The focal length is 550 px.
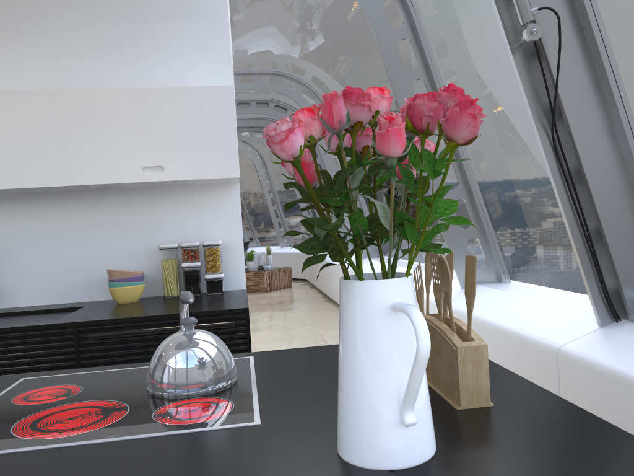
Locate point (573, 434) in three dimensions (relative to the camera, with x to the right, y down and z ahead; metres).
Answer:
(0.43, 0.33, 0.92)

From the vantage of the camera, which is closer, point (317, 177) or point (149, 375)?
point (317, 177)

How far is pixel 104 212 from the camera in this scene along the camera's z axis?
3.30 meters

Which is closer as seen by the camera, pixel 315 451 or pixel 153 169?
pixel 315 451

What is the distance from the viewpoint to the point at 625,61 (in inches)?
84.7

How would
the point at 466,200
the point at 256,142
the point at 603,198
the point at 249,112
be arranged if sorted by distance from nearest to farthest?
the point at 603,198 → the point at 466,200 → the point at 249,112 → the point at 256,142

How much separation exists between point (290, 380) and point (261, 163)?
11.7 metres

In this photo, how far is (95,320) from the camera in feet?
8.27

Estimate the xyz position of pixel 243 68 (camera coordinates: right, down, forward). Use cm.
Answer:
(-93, -214, 694)

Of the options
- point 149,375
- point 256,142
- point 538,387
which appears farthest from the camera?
point 256,142

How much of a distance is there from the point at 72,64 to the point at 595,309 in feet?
10.2

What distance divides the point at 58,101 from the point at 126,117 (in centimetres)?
36

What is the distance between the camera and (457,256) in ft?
12.8

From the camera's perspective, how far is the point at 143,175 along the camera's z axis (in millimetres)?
2998

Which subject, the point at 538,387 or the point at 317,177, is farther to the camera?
the point at 538,387

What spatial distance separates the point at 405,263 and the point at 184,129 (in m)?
3.61

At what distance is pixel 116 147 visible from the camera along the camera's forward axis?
9.76 feet

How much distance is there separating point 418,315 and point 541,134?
1848 millimetres

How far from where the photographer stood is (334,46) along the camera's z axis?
554 centimetres

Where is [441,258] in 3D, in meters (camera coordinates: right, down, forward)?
(0.26, 0.04, 1.14)

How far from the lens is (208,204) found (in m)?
3.39

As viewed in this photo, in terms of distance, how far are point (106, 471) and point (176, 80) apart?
2.84 meters

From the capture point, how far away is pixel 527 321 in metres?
2.81
